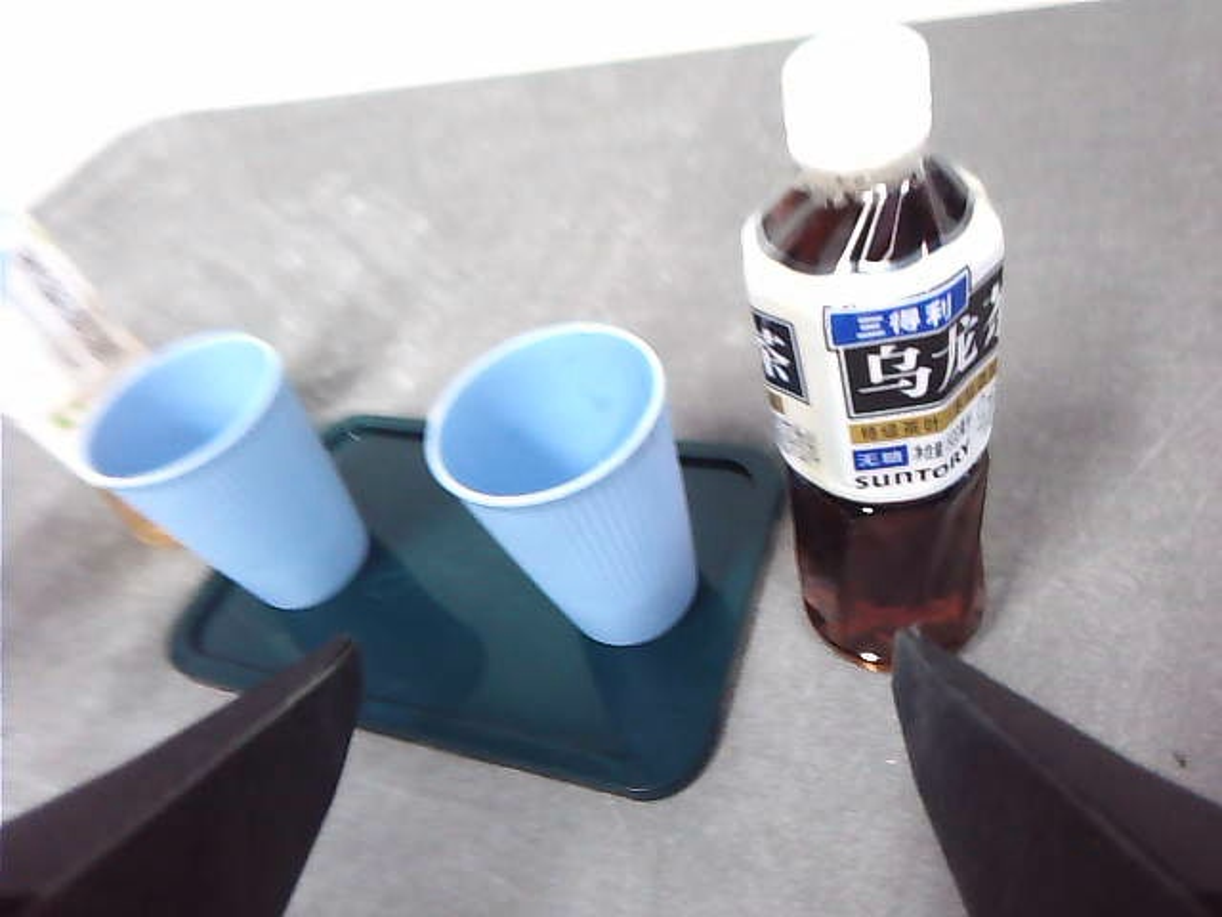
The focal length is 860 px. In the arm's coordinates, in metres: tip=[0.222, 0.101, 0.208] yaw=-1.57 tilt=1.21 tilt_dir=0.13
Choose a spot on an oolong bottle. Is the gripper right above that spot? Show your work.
Oolong bottle: pixel (875, 344)
Spot straight below the gripper: below the picture
Gap right in the picture ~ 0.049 m
Gap up in the picture ~ 0.092 m
Picture right, in the arm's axes = (cos(yaw), sin(yaw)) = (cos(-1.57), sin(-1.57)) = (0.001, -1.000)
Picture up, in the arm's axes = (-sin(yaw), cos(yaw)) = (1.000, 0.001)
Move = gap right * picture right + gap up * picture up = 0.049 * (0.001, -1.000) + 0.092 * (1.000, 0.001) = (0.092, -0.049) m
Goal = tip + move = (0.222, 0.101) + (0.092, -0.049) = (0.314, 0.052) m
Distance to move = sqrt(0.092**2 + (-0.049)**2) = 0.104 m
Lined up (within 0.02 m)? 0.104 >= 0.02, so no
